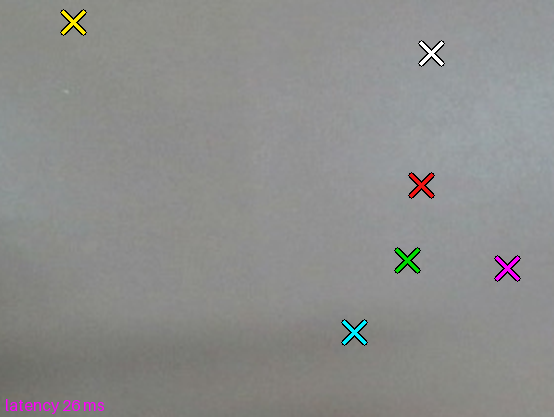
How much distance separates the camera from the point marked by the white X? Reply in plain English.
It's about 63.0 centimetres away.
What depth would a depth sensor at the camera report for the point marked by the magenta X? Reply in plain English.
Estimated at 61.8 centimetres.
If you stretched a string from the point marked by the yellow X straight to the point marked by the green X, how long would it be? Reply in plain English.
About 34.0 centimetres, straight-line.
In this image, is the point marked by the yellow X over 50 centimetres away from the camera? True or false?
true
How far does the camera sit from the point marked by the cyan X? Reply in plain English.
Close to 64.1 centimetres.
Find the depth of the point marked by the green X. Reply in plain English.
63.3 centimetres or so.
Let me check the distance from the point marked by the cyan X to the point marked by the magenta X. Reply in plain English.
Roughly 14.1 centimetres in a straight line.
